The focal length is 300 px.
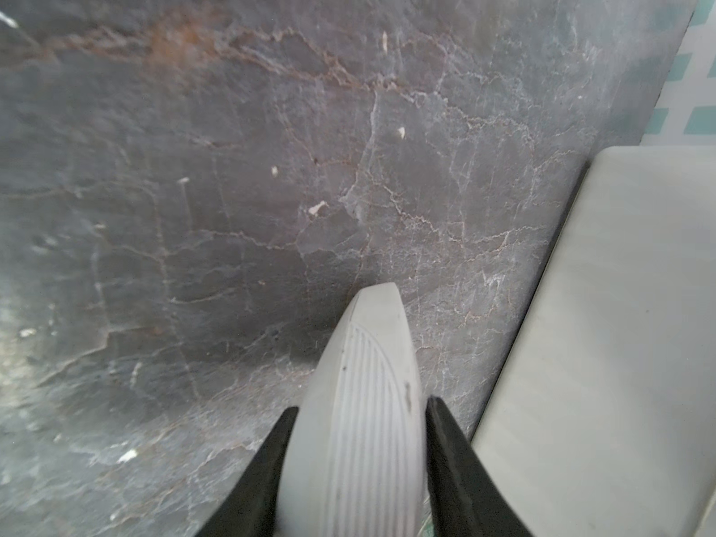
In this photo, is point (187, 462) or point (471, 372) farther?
point (471, 372)

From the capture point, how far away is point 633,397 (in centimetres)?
19.6

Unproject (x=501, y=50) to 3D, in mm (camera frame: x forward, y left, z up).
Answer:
(144, -71, 100)

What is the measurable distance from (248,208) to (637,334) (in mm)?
253

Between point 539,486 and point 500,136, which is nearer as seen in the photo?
point 500,136

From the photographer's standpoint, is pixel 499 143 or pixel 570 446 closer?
pixel 499 143

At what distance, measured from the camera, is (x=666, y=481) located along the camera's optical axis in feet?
0.581

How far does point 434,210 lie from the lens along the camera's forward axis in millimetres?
149

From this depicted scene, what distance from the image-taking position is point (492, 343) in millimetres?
241

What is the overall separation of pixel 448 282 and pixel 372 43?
0.119 metres

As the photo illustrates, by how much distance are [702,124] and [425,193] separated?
40.1 cm

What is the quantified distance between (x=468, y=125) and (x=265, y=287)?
0.120 meters

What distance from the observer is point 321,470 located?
0.065 m

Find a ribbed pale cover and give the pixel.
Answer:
(368, 353)

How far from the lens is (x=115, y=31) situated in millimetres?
66

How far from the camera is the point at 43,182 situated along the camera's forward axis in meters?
0.066

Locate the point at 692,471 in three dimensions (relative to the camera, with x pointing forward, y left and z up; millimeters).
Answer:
(171, -188, -106)

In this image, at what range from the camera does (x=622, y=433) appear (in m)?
0.196
